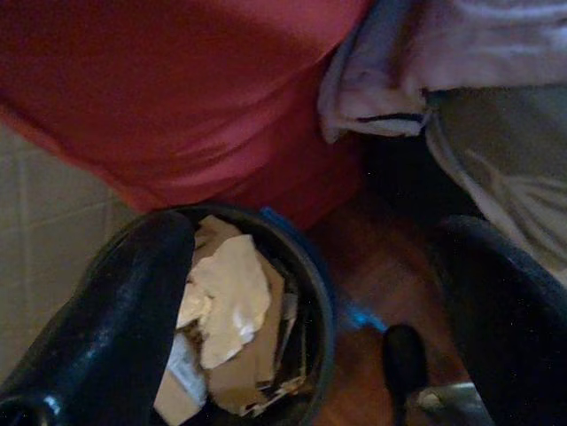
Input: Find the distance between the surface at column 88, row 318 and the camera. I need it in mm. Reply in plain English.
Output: The surface at column 88, row 318 is at a depth of 58 millimeters.
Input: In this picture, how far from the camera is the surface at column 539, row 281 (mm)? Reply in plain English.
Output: The distance between the lens and the surface at column 539, row 281 is 65 millimeters.
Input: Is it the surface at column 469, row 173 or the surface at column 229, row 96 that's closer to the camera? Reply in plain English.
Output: Of the surface at column 469, row 173 and the surface at column 229, row 96, the lower depth value goes to the surface at column 229, row 96.
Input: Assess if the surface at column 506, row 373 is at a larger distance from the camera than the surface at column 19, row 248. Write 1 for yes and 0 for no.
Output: 0
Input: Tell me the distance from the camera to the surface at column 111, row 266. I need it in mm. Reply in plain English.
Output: The distance from the camera to the surface at column 111, row 266 is 69 millimeters.
